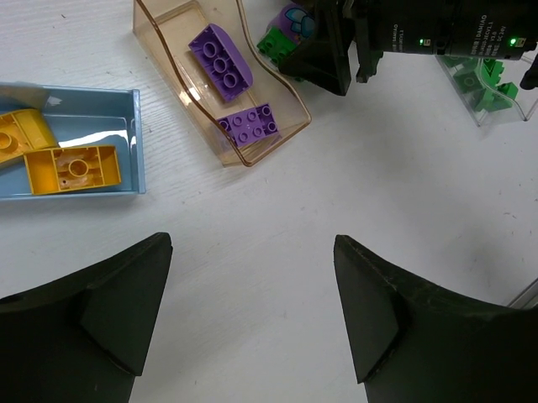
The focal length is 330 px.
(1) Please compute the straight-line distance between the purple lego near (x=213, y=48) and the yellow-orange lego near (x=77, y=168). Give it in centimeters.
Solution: approximately 16.3 cm
